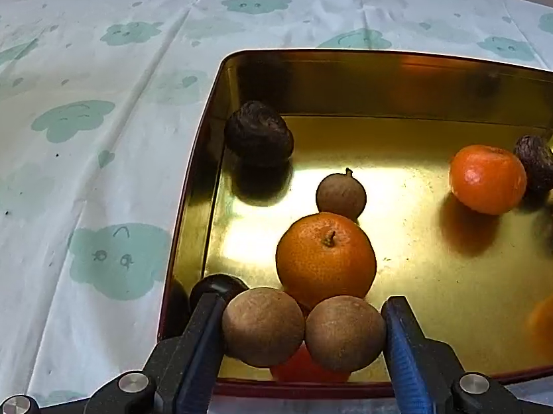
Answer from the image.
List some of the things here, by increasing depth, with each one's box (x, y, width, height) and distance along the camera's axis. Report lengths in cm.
black round fruit: [188, 274, 60, 39]; 15.5 cm
dark brown dried date: [225, 100, 69, 68]; 20.9 cm

